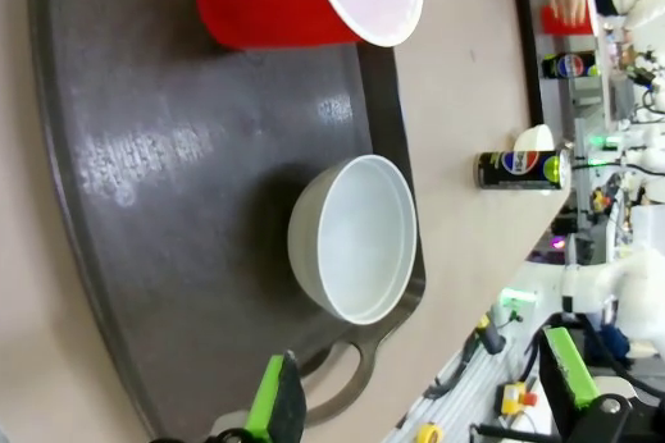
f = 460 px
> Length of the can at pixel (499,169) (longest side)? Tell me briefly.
My estimate is 12.1 centimeters.
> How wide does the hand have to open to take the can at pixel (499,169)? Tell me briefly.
Something like 4.8 centimeters.
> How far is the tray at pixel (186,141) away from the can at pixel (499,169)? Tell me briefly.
The distance is about 42.5 centimeters.
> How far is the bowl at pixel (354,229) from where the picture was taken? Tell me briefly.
I'd estimate 35.3 centimeters.
